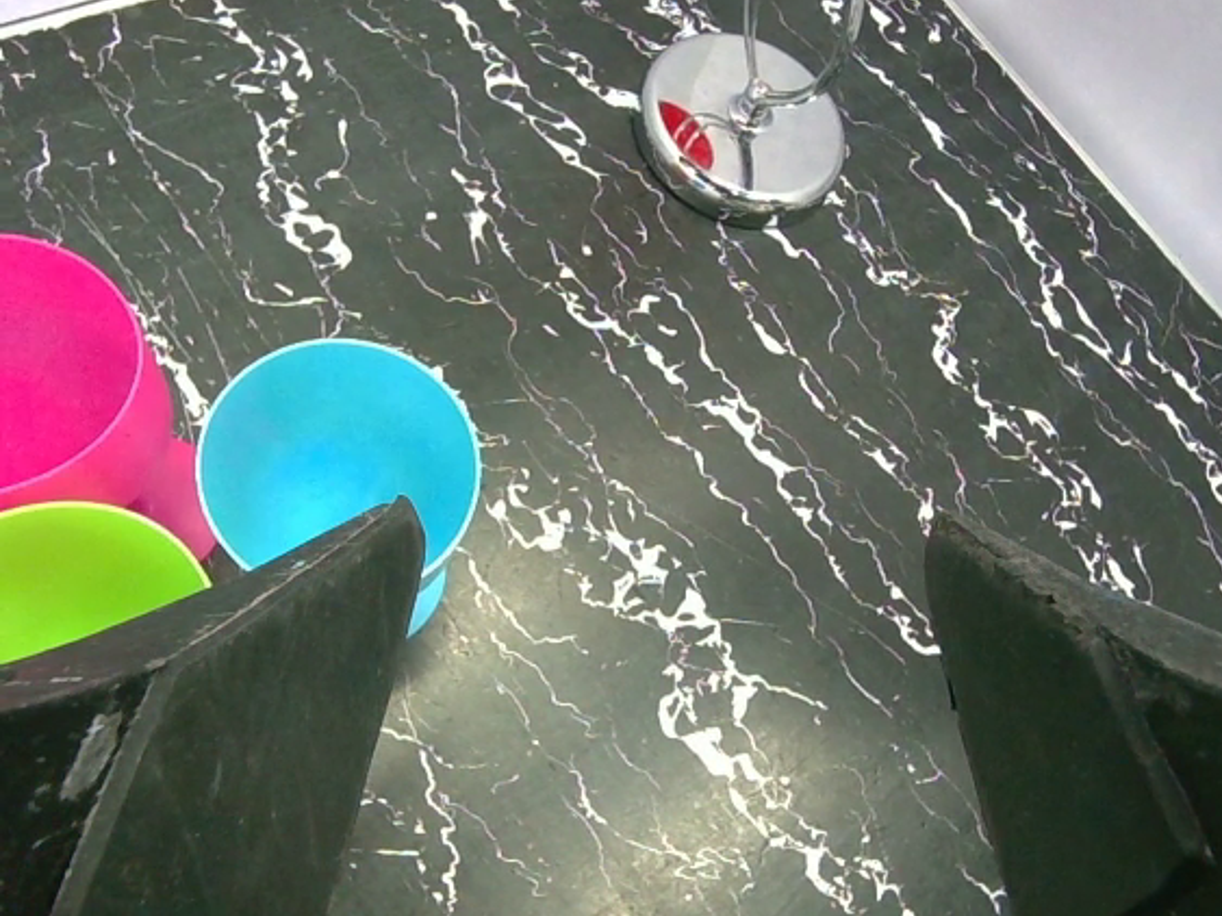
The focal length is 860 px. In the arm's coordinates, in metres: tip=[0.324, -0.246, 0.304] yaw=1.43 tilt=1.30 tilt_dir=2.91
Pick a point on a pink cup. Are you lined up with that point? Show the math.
Pink cup: at (83, 393)
Spot straight below the gripper: (486, 696)
Offset right in the picture ≈ -0.168 m
Offset up in the picture ≈ 0.094 m
Picture right, in the arm's axes = (cos(yaw), sin(yaw)) = (cos(1.43), sin(1.43)) = (0.140, 0.990)
Picture up, in the arm's axes = (-sin(yaw), cos(yaw)) = (-0.990, 0.140)
Move = offset right × picture right + offset up × picture up = -0.168 × (0.140, 0.990) + 0.094 × (-0.990, 0.140) = (-0.117, -0.153) m
Target = tip + move = (0.324, -0.246) + (-0.117, -0.153) = (0.207, -0.399) m
Length of the move = √((-0.117)² + (-0.153)²) = 0.193 m
Lined up (within 0.02 m)? 0.193 ≥ 0.02, so no
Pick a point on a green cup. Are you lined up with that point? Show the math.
Green cup: at (83, 567)
Spot straight below the gripper: (486, 696)
Offset right in the picture ≈ -0.135 m
Offset up in the picture ≈ 0.018 m
Picture right, in the arm's axes = (cos(yaw), sin(yaw)) = (cos(1.43), sin(1.43)) = (0.140, 0.990)
Picture up, in the arm's axes = (-sin(yaw), cos(yaw)) = (-0.990, 0.140)
Move = offset right × picture right + offset up × picture up = -0.135 × (0.140, 0.990) + 0.018 × (-0.990, 0.140) = (-0.037, -0.131) m
Target = tip + move = (0.324, -0.246) + (-0.037, -0.131) = (0.287, -0.377) m
Length of the move = √((-0.037)² + (-0.131)²) = 0.136 m
Lined up (within 0.02 m)? 0.136 ≥ 0.02, so no
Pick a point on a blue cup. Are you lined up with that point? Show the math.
Blue cup: at (331, 428)
Spot straight below the gripper: (486, 696)
Offset right in the picture ≈ -0.075 m
Offset up in the picture ≈ 0.078 m
Picture right, in the arm's axes = (cos(yaw), sin(yaw)) = (cos(1.43), sin(1.43)) = (0.140, 0.990)
Picture up, in the arm's axes = (-sin(yaw), cos(yaw)) = (-0.990, 0.140)
Move = offset right × picture right + offset up × picture up = -0.075 × (0.140, 0.990) + 0.078 × (-0.990, 0.140) = (-0.088, -0.063) m
Target = tip + move = (0.324, -0.246) + (-0.088, -0.063) = (0.236, -0.309) m
Length of the move = √((-0.088)² + (-0.063)²) = 0.108 m
Lined up (within 0.02 m)? 0.108 ≥ 0.02, so no
